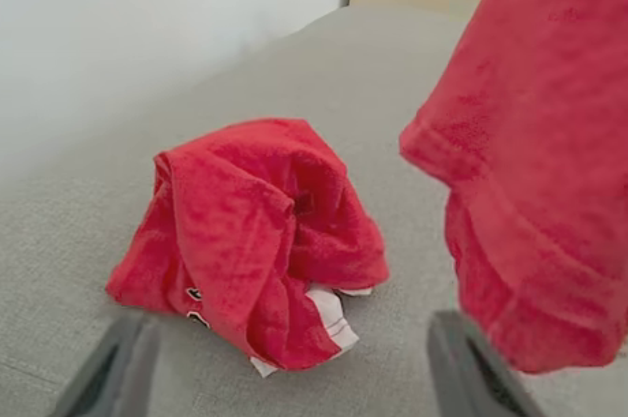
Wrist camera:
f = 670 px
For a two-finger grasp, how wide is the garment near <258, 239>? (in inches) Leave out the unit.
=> 5.3
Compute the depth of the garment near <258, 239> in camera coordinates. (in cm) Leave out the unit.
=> 34.8
